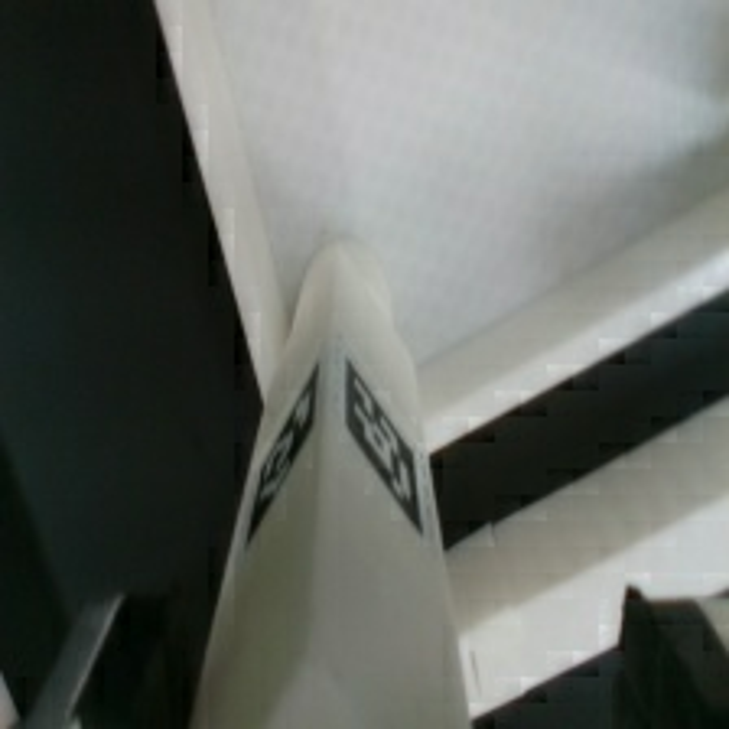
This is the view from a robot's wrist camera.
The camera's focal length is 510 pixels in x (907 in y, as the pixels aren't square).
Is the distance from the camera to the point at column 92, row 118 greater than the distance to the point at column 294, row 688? Yes
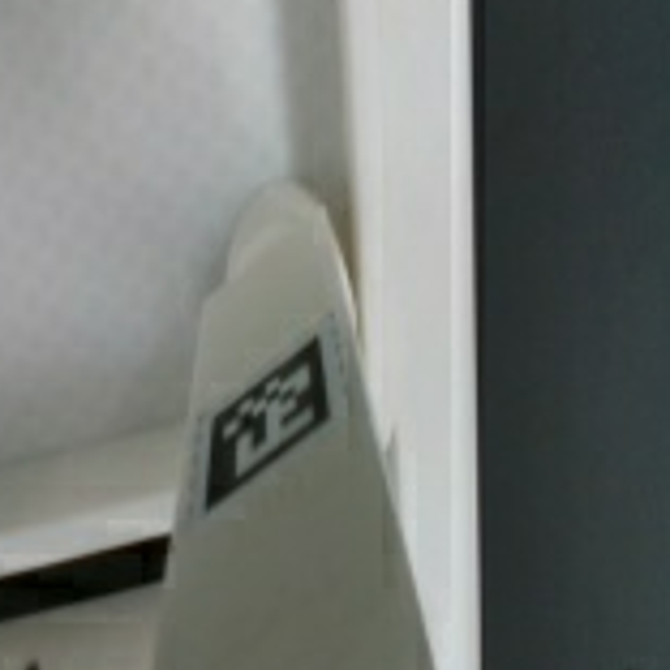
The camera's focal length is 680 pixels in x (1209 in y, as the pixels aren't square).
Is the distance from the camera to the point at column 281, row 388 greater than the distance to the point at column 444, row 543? No
